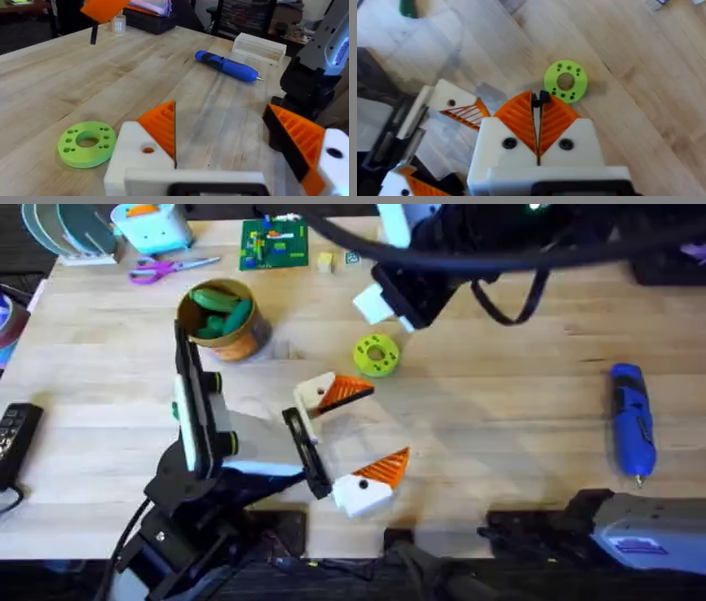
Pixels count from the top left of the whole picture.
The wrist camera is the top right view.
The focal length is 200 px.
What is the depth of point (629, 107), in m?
0.42
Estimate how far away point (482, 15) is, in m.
0.42
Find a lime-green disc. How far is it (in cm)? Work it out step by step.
Position in the image: (564, 82)
Edge pixels: (547, 69), (585, 91)
Apparent size = √((585 - 547)² + (91 - 69)²) = 44 px
Physical size ≈ 8.7 cm
Depth = focal length × physical size / apparent size = 200 × 8.7 / 44 = 39.5 cm
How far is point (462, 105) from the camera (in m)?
0.24
